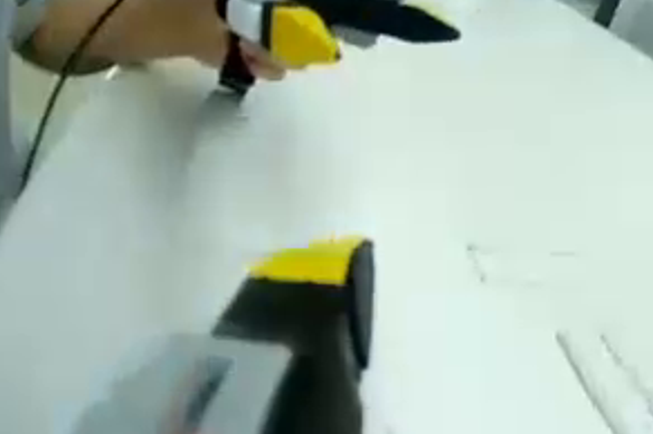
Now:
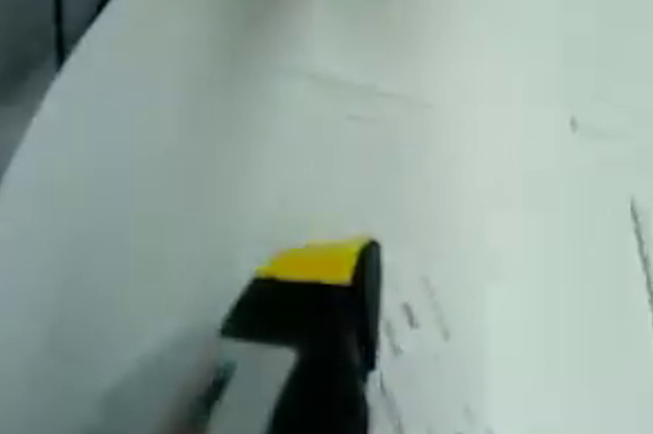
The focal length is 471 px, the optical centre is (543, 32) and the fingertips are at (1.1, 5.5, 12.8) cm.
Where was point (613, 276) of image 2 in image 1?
[558, 400]
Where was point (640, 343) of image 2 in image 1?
out of view
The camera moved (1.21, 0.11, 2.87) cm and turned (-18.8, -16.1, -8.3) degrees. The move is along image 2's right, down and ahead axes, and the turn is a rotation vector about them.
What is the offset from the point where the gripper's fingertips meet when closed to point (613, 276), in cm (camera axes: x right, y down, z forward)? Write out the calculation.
Same point in image 1: (558, 400)
Lens distortion: too large to triangulate
Depth by eye ≈ 21.6 cm
Right of the camera ≈ 3.6 cm
Down from the camera ≈ 12.5 cm
Offset = (right, down, depth) − fingertips = (3.6, 12.5, 21.6) − (1.1, 5.5, 12.8) = (2.5, 7.0, 8.8) cm
Between the fingers? no
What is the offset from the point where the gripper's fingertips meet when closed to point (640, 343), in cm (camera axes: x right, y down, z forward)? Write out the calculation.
Same point in image 1: out of view, so can't triangulate
Depth by eye ≈ 18.9 cm
Right of the camera ≈ 4.7 cm
Down from the camera ≈ 15.1 cm
Offset = (right, down, depth) − fingertips = (4.7, 15.1, 18.9) − (1.1, 5.5, 12.8) = (3.6, 9.6, 6.1) cm
Between the fingers? no
